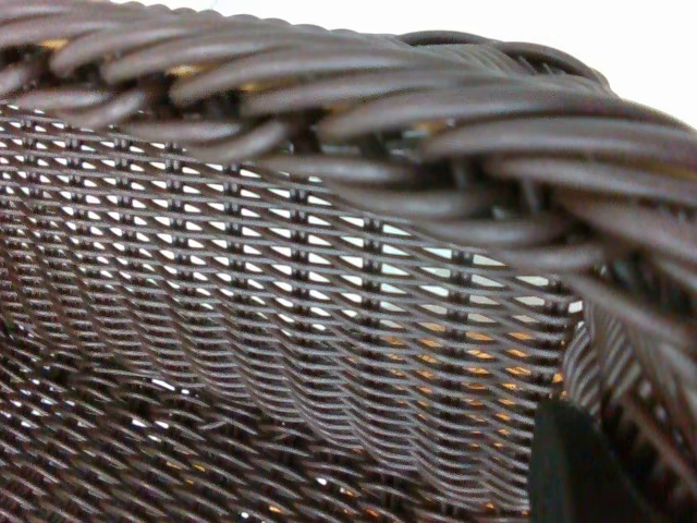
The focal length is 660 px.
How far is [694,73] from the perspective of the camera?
13.63 inches

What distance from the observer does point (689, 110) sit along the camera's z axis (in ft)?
1.15

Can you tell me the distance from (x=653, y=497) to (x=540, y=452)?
0.92 inches

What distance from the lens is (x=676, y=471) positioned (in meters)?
0.11

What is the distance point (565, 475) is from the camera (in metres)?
0.10

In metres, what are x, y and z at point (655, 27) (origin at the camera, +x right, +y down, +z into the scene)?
(0.167, -0.128, 0.357)

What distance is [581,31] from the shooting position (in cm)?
38.8

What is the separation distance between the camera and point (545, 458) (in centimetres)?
10.9

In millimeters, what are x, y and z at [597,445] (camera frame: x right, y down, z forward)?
(40, 28, 104)

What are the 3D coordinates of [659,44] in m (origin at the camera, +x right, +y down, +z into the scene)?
(0.169, -0.119, 0.357)

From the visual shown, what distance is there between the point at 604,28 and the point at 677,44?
0.140 feet

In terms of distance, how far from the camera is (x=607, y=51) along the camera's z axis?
37.9 cm

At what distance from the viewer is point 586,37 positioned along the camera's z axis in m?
0.39

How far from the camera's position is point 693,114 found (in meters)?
0.35
